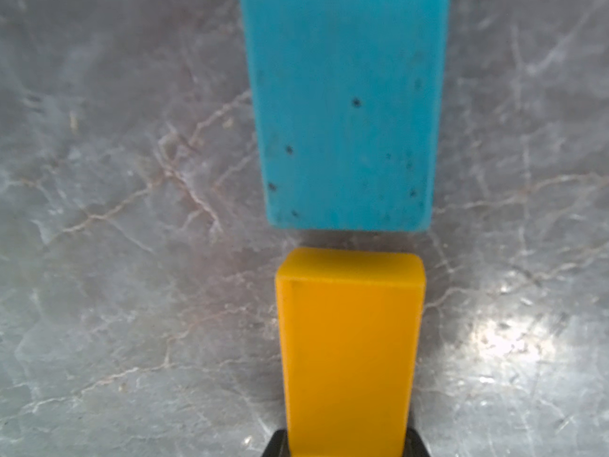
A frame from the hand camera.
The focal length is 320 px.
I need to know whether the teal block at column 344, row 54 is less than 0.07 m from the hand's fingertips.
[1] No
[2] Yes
1
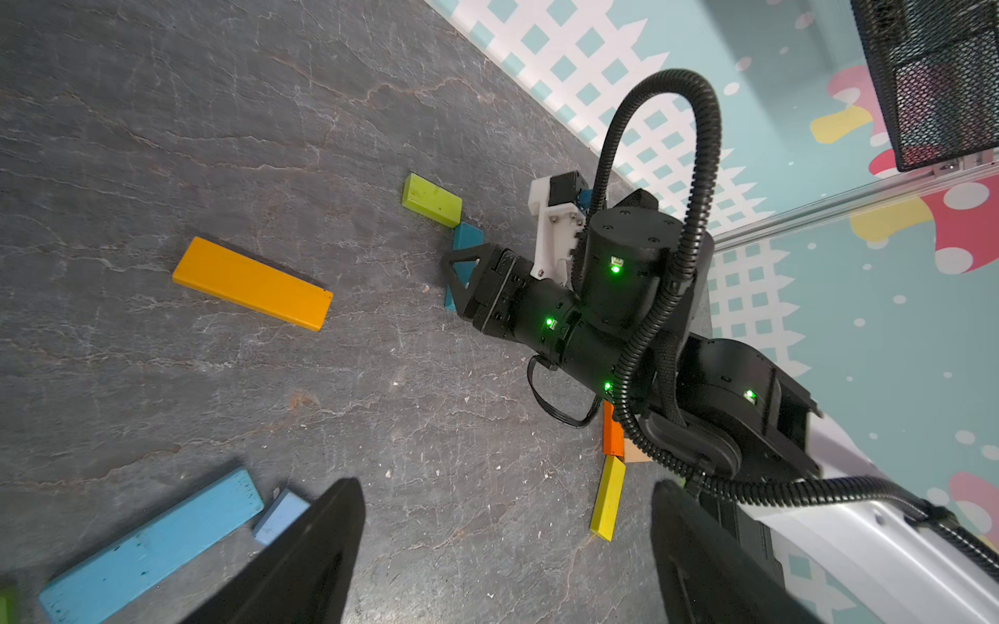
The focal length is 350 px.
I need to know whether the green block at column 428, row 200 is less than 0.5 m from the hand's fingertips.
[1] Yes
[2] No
1
